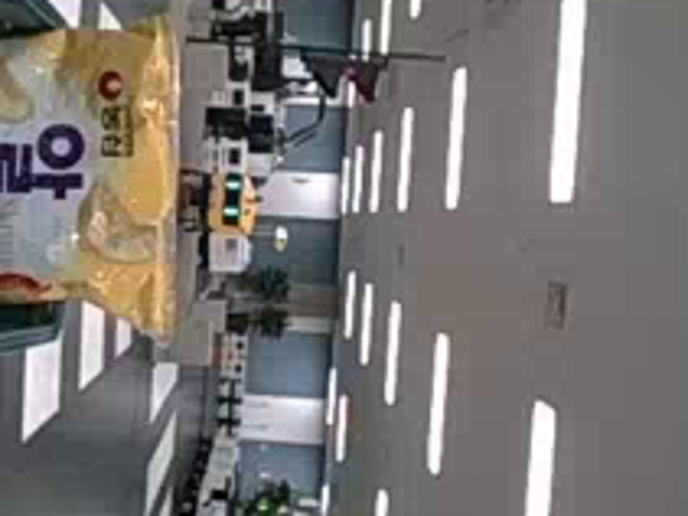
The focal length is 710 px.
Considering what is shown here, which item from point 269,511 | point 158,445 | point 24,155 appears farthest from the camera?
point 269,511

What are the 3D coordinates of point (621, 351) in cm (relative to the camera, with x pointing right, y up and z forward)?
(125.6, -42.7, 354.5)

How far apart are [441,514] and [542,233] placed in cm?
297.9

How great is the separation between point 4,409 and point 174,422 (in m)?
5.74

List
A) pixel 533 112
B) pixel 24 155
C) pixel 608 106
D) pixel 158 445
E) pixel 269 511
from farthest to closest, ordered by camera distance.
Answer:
1. pixel 269 511
2. pixel 158 445
3. pixel 533 112
4. pixel 608 106
5. pixel 24 155

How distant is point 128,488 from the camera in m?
5.68

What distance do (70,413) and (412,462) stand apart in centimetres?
457.2

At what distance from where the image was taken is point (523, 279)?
482.9 centimetres

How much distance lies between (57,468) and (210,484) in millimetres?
7202

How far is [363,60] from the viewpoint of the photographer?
6.46 metres

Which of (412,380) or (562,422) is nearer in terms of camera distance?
(562,422)

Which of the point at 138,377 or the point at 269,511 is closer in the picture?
the point at 138,377

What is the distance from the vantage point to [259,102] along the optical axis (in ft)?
32.37

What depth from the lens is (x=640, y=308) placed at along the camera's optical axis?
339.7 centimetres

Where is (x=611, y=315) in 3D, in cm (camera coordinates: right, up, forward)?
(125.3, -27.0, 365.4)

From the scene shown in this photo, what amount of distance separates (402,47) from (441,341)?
172.70 inches

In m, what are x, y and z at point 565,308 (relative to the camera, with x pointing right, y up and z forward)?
(1.196, -0.276, 4.179)

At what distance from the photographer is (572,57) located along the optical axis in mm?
4248

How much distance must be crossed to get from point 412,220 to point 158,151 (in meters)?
8.03

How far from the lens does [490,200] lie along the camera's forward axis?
557.0 cm

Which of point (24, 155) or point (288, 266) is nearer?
point (24, 155)

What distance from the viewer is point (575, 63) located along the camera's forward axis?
165.44 inches

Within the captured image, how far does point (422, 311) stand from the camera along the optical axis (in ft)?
24.98
